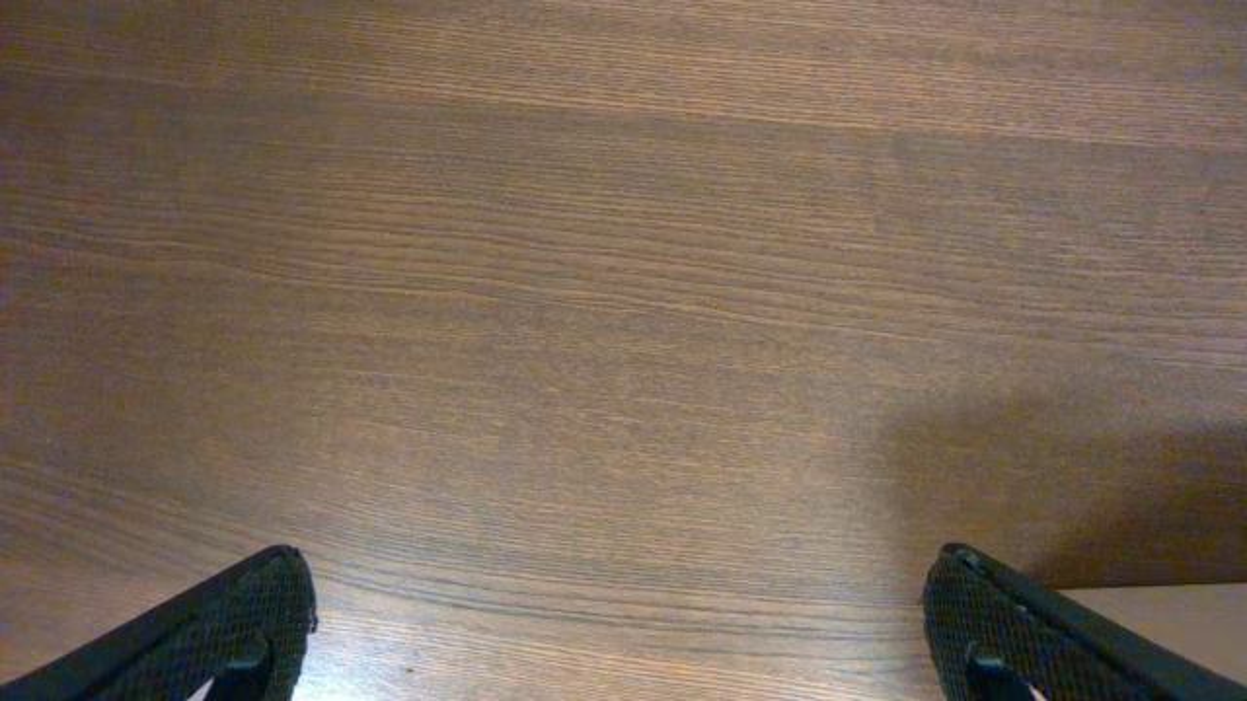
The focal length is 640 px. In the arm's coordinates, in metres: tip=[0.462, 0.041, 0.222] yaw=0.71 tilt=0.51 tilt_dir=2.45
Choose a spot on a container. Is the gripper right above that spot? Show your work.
Container: at (1170, 598)
Spot straight below the gripper: (665, 437)
Error right in the picture ~ 0.245 m
Error up in the picture ~ -0.074 m
Picture right, in the arm's axes = (cos(yaw), sin(yaw)) = (cos(0.71), sin(0.71)) = (0.758, 0.652)
Picture up, in the arm's axes = (-sin(yaw), cos(yaw)) = (-0.652, 0.758)
Move = error right * picture right + error up * picture up = 0.245 * (0.758, 0.652) + (-0.074) * (-0.652, 0.758) = (0.234, 0.104) m
Target = tip + move = (0.462, 0.041) + (0.234, 0.104) = (0.696, 0.145) m
Distance to move = sqrt(0.234**2 + 0.104**2) = 0.256 m
Lined up (within 0.02 m)? 0.256 >= 0.02, so no
